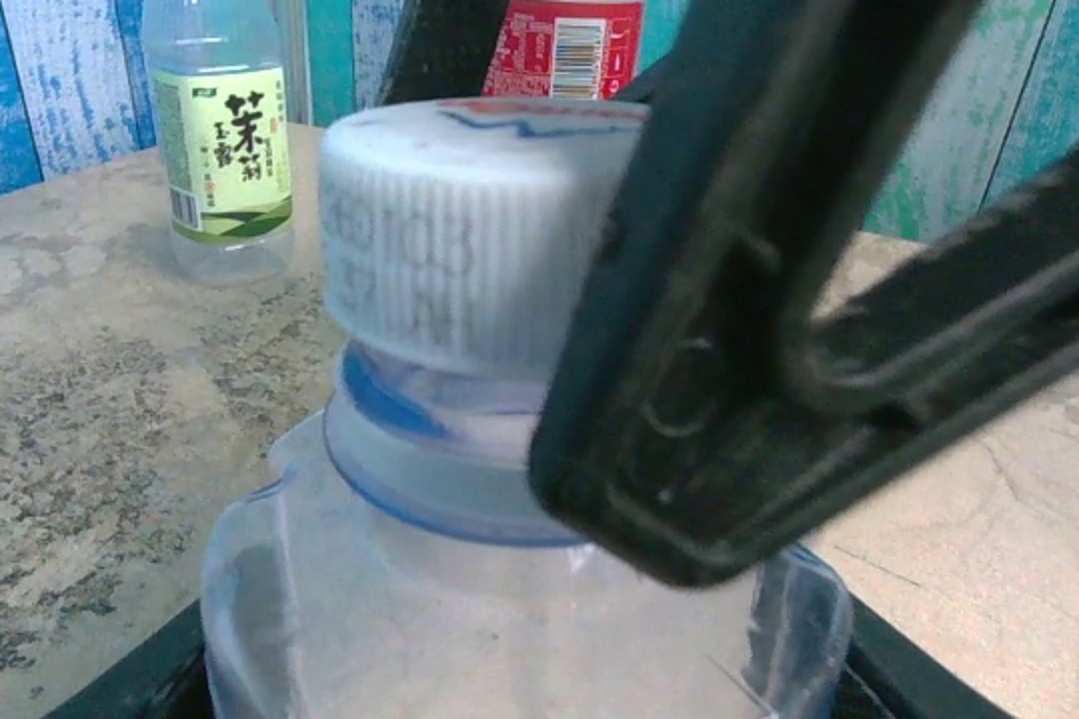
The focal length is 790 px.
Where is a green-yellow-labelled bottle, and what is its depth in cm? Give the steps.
Location: (217, 71)
Opposite edges: (151, 83), (282, 63)
Span in pixels = √((282 − 151)² + (83 − 63)²) = 133 px
Actual span ≈ 6.4 cm
Depth = focal length × actual span ÷ span in pixels = 790 × 6.4 ÷ 133 = 38.0 cm
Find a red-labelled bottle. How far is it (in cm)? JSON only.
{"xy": [577, 11], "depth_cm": 29.0}
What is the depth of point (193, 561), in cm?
26.0
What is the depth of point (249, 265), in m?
0.435
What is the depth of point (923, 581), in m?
0.275
